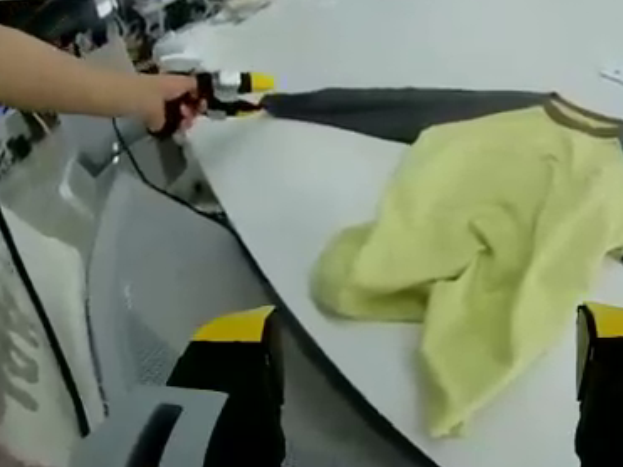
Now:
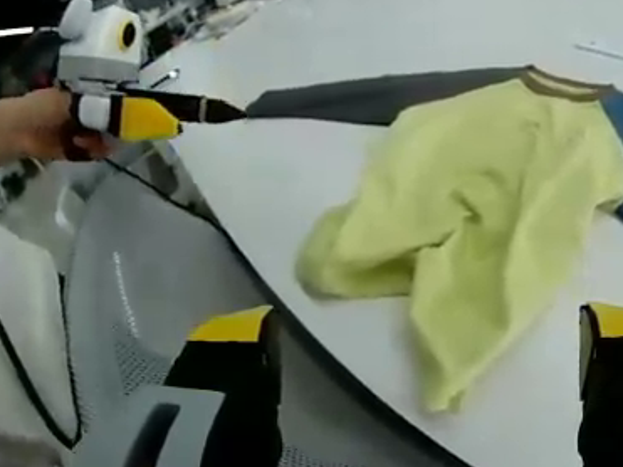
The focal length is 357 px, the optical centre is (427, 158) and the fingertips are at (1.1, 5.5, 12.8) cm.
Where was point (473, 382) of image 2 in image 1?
[475, 413]
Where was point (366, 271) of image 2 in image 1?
[382, 297]
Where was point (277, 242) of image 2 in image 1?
[292, 256]
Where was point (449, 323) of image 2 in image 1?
[457, 356]
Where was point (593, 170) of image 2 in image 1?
[607, 213]
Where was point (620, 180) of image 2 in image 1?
out of view
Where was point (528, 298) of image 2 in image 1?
[533, 339]
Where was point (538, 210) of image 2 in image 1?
[551, 252]
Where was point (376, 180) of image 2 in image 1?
[396, 202]
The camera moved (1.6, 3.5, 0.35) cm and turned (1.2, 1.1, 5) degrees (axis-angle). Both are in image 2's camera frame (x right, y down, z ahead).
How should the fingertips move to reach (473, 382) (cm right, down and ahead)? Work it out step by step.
Match in image 1: (475, 413)
Lens distortion: too large to triangulate
Estimated depth ≈ 20.8 cm
Right of the camera ≈ 3.1 cm
Down from the camera ≈ 15.3 cm
Offset = (right, down, depth) − fingertips = (3.1, 15.3, 20.8) − (1.1, 5.5, 12.8) = (2.0, 9.8, 8.0) cm
Between the fingers? no
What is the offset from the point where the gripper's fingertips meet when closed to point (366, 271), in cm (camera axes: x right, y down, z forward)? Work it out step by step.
Match in image 1: (382, 297)
Lens distortion: too large to triangulate
Estimated depth ≈ 27.7 cm
Right of the camera ≈ -5.0 cm
Down from the camera ≈ 9.2 cm
Offset = (right, down, depth) − fingertips = (-5.0, 9.2, 27.7) − (1.1, 5.5, 12.8) = (-6.1, 3.7, 14.9) cm
Between the fingers? no
